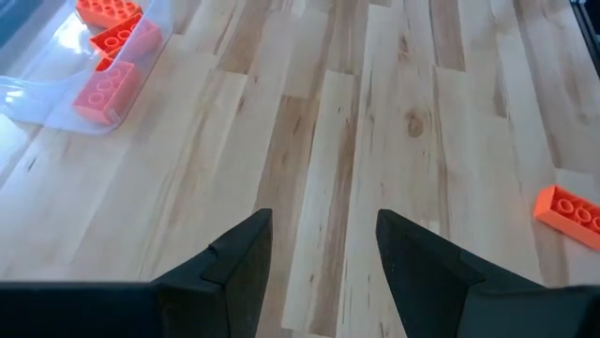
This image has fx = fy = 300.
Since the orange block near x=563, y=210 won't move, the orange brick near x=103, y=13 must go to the right in the image to meet it.
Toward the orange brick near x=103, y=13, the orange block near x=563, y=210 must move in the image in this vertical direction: up.
